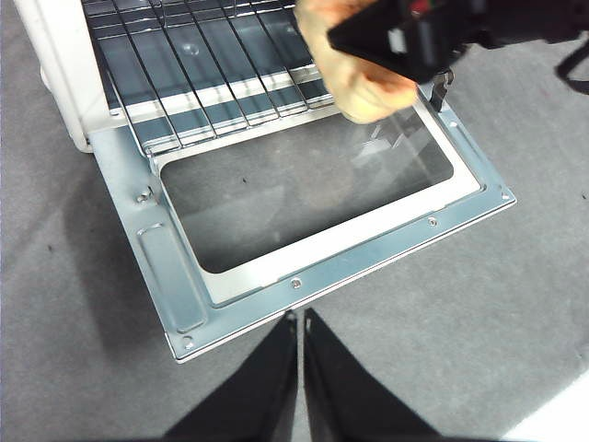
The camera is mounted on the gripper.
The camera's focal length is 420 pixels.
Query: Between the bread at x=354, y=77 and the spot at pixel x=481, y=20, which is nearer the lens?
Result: The spot at pixel x=481, y=20 is nearer.
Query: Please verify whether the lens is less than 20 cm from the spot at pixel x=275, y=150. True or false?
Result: False.
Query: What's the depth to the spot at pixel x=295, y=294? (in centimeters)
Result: Looks like 27.0 cm.
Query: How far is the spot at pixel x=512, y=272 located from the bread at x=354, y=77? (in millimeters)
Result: Close to 227 mm.
